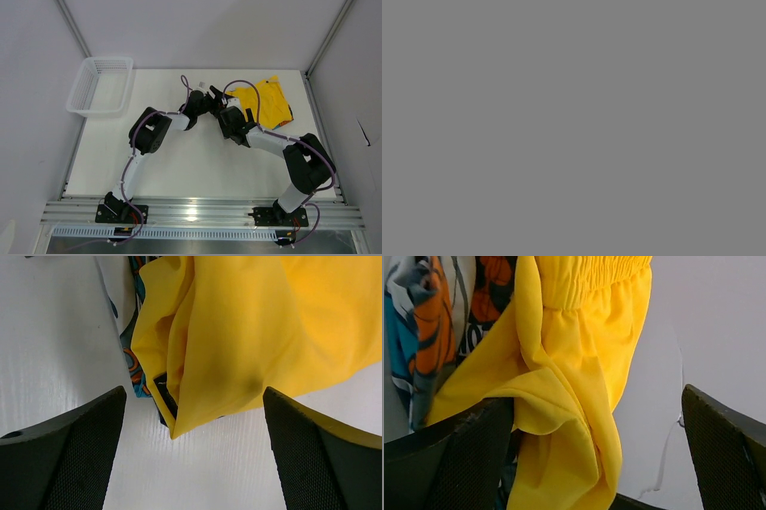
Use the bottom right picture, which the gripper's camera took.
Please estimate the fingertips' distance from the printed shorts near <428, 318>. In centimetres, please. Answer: ~7.7 centimetres
